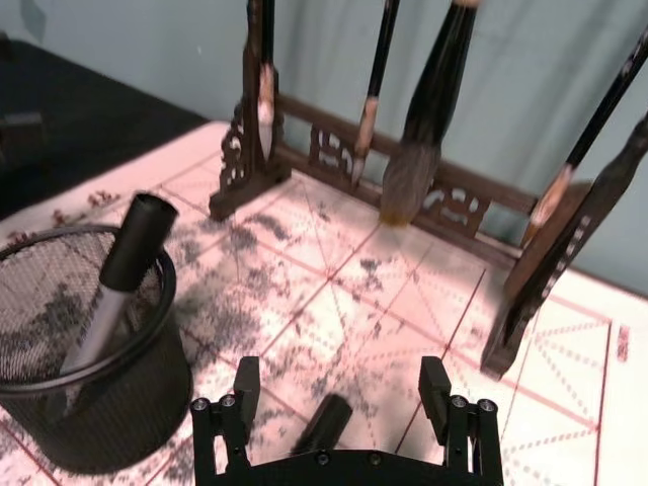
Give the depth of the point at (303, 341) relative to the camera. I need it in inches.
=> Approximately 10.6 inches
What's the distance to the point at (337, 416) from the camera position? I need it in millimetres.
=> Approximately 221 millimetres
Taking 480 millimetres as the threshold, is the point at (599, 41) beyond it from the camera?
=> Nope
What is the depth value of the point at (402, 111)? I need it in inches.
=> Approximately 14.5 inches
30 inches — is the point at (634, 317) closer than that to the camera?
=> Yep
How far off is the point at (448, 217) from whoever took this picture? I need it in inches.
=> Approximately 11.0 inches
